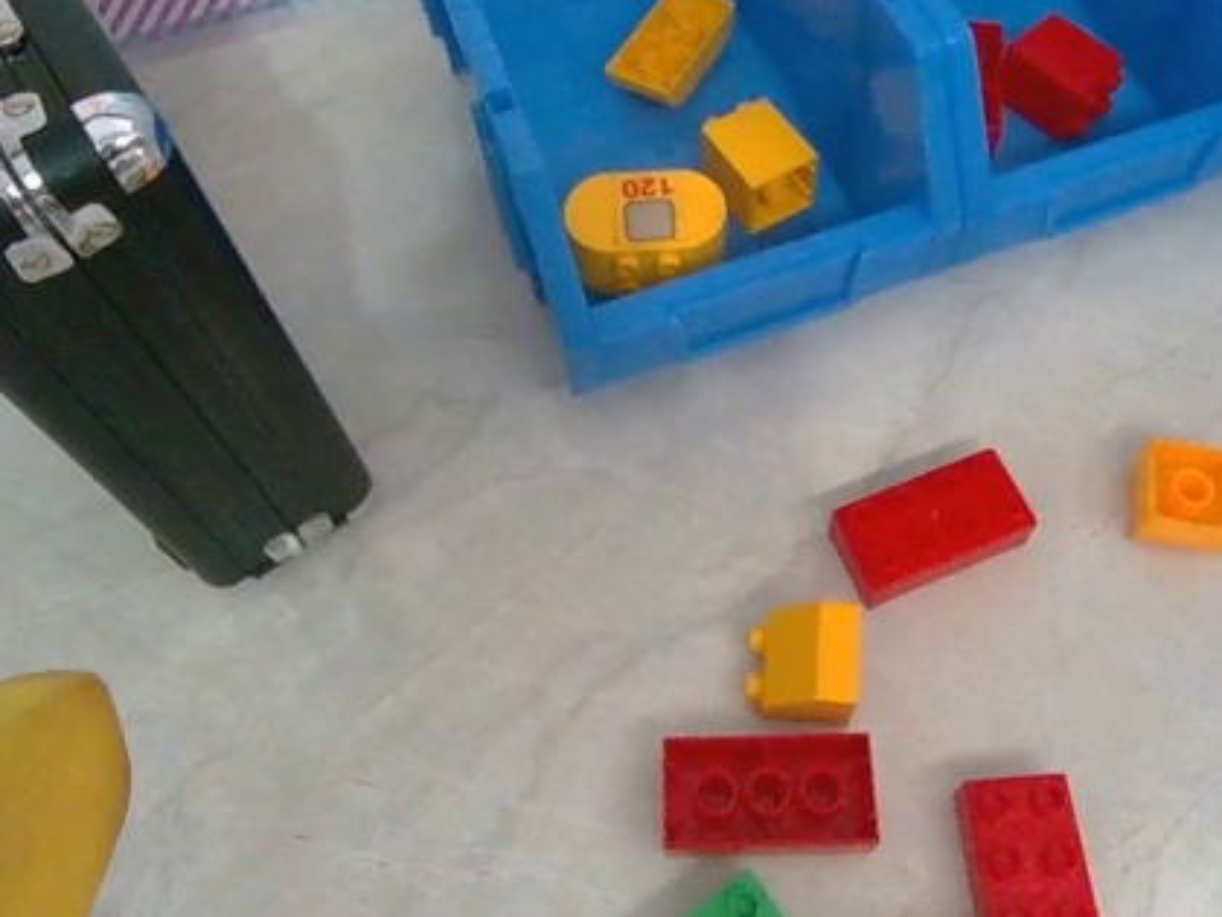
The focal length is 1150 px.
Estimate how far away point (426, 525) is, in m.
0.415
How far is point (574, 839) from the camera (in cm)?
35.5
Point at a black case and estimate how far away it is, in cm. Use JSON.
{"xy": [21, 205], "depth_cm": 23.3}
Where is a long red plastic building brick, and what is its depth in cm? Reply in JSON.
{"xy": [1031, 883], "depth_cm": 32.9}
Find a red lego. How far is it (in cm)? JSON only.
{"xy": [772, 793], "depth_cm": 34.4}
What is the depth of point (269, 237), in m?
0.488
